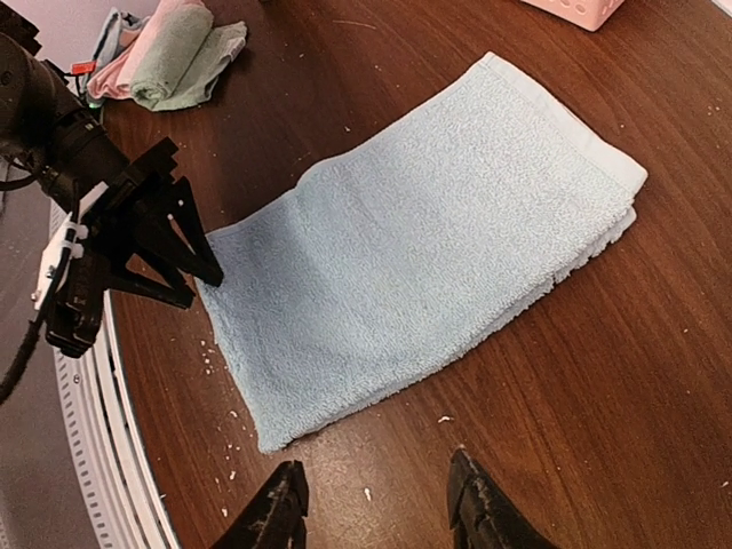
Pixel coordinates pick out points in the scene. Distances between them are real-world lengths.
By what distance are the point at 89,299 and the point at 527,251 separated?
233 millimetres

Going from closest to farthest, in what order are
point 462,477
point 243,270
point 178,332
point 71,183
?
point 462,477, point 71,183, point 243,270, point 178,332

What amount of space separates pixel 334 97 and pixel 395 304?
19.2 cm

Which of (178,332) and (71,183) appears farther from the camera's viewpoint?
(178,332)

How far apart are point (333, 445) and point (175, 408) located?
0.464ft

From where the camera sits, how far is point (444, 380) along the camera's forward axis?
22.2 cm

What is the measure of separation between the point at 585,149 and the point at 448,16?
0.19 m

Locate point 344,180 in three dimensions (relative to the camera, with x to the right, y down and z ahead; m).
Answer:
(-0.018, -0.063, 0.259)

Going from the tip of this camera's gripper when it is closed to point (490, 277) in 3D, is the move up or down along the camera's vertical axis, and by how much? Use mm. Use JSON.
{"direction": "up", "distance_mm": 52}

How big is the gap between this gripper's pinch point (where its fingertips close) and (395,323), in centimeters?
13.8

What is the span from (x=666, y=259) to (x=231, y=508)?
0.34 m

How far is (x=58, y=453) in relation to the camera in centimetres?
30.6

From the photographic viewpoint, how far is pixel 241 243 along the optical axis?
27.7cm

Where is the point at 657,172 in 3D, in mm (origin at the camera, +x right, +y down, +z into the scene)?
(197, -69, 212)

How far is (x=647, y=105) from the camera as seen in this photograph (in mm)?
225

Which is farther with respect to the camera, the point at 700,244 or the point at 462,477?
the point at 700,244

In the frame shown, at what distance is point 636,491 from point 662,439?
34 millimetres

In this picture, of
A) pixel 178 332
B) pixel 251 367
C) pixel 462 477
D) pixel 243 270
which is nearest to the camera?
pixel 462 477

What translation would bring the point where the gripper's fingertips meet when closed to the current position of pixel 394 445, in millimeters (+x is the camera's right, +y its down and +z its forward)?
(12, 50, 127)

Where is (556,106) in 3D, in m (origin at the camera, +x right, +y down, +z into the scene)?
(0.124, -0.111, 0.224)

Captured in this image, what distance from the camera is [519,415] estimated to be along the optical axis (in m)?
0.20

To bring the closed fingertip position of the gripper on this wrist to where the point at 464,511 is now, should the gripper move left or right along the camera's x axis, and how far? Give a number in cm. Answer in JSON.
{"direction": "right", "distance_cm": 2.1}

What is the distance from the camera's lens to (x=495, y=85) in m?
0.24

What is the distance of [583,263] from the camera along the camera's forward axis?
0.21 m

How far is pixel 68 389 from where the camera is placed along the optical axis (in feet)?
1.05

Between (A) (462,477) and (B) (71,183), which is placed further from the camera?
(B) (71,183)

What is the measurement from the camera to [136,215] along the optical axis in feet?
0.65
